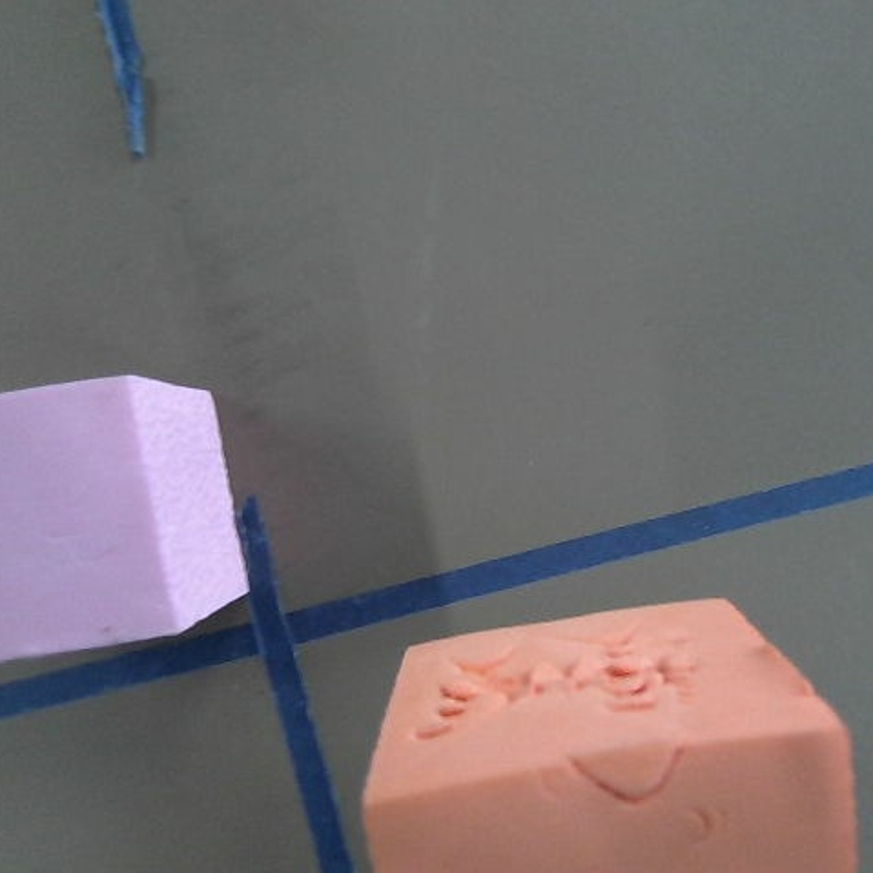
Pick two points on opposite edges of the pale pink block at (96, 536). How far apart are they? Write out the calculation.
True size ≈ 6.1 cm
Opposite edges: (73, 383), (113, 643)
Size in the image = √((113 − 73)² + (643 − 383)²) = 263 px
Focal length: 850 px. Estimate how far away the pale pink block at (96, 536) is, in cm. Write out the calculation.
Distance from the camera = focal length × true size / size in the image = 850 × 6.1 / 263 = 19.7 cm
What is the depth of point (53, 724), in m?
0.25
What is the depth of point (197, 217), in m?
0.26
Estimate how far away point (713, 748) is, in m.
0.11
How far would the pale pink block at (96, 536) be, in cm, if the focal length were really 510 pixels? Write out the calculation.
Distance from the camera = focal length × true size / size in the image = 510 × 6.1 / 263 = 11.8 cm
